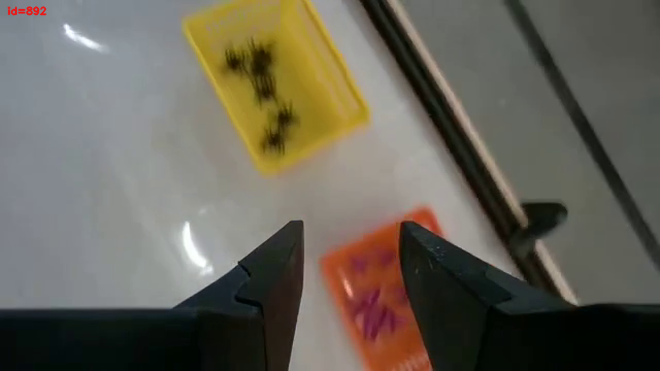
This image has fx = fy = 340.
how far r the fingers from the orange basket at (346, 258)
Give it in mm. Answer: Something like 236 millimeters.
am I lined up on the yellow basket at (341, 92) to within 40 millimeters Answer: Yes
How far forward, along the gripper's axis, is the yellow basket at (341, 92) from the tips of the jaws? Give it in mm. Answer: That'd be 248 millimeters.
